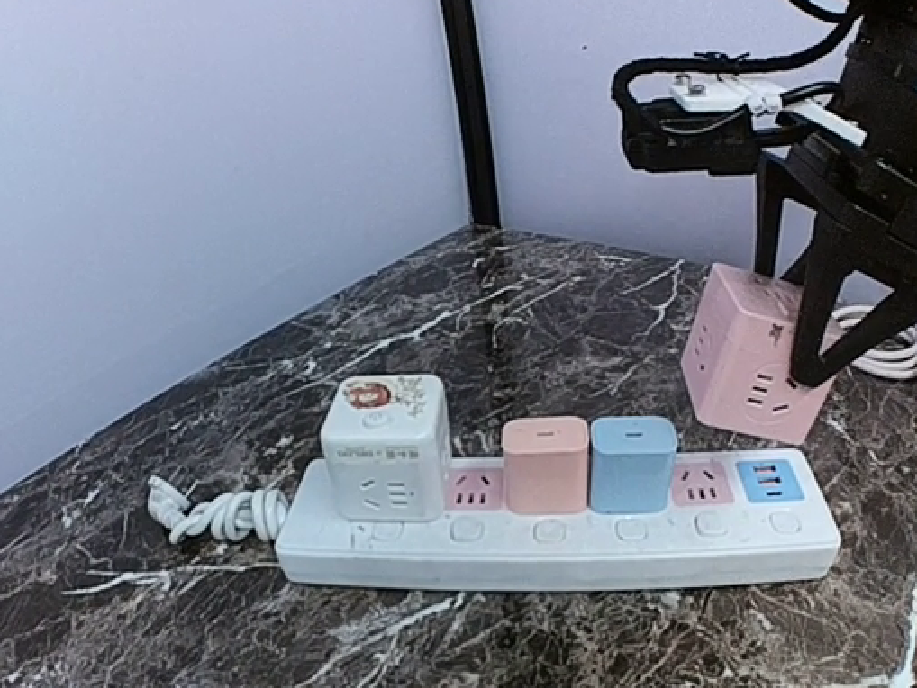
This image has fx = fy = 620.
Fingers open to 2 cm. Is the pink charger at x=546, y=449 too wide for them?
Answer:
Yep
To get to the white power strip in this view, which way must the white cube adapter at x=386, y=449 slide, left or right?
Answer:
Right
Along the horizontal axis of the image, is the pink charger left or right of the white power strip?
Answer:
Left
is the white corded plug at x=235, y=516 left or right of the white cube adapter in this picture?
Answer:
Left
